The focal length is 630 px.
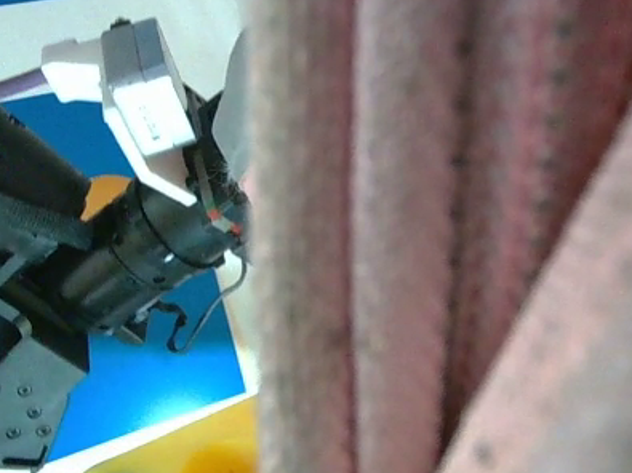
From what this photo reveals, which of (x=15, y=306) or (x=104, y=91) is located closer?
(x=104, y=91)

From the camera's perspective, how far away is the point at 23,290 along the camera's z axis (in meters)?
0.317

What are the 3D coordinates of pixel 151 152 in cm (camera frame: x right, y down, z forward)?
(-6.9, -3.5, 26.7)

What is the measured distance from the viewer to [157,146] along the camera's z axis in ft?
0.869

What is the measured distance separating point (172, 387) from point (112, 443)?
0.089 metres

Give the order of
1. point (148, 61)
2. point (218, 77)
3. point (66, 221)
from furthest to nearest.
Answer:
1. point (218, 77)
2. point (66, 221)
3. point (148, 61)

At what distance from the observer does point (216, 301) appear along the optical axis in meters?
0.787

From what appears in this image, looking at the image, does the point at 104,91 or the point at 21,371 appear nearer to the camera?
the point at 104,91

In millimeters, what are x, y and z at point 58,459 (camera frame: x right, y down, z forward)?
(-292, 253, 758)

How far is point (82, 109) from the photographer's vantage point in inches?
29.45

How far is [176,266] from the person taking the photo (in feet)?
1.032

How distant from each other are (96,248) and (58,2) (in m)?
0.542

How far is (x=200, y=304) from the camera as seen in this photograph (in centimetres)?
79.7

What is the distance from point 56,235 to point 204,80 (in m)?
0.521

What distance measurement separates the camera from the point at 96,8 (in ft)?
2.449

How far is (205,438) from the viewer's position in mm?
78

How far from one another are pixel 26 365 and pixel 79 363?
0.076ft

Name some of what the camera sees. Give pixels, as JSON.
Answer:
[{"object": "pink bag fabric", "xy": [493, 198]}]
